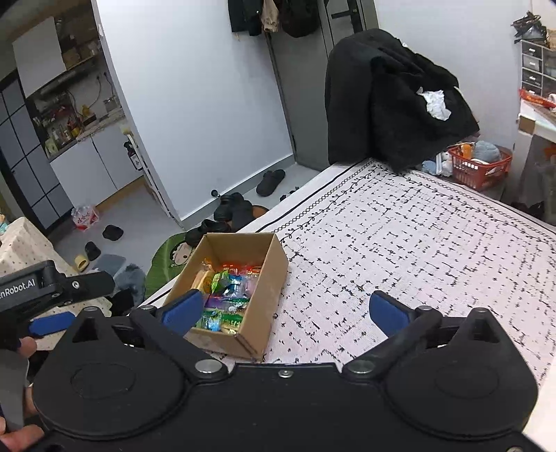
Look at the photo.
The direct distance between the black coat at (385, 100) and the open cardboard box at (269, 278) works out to 52.5cm.
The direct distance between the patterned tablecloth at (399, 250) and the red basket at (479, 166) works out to 32.1cm.
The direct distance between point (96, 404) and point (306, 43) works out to 151.3cm.
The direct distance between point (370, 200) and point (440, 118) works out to 35.4cm.
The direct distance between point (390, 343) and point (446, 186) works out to 61.7cm.
